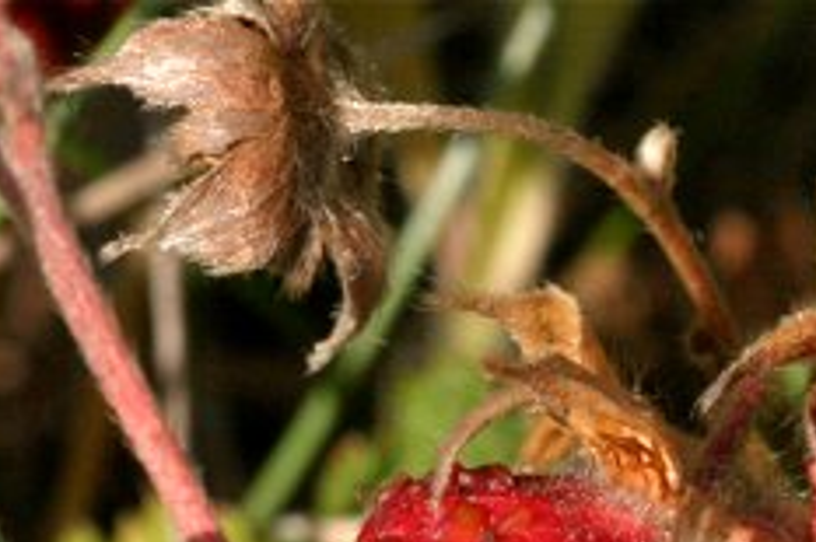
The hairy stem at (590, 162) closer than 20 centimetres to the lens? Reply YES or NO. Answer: YES
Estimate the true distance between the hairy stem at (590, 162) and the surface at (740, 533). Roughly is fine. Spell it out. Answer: One centimetre
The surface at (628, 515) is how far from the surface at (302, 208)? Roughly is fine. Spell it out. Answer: One centimetre
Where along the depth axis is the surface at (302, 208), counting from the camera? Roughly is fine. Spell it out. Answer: Nine centimetres
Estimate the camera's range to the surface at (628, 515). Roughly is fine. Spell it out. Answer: Ten centimetres
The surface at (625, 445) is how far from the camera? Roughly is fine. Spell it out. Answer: Ten centimetres
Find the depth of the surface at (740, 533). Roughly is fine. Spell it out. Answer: Nine centimetres
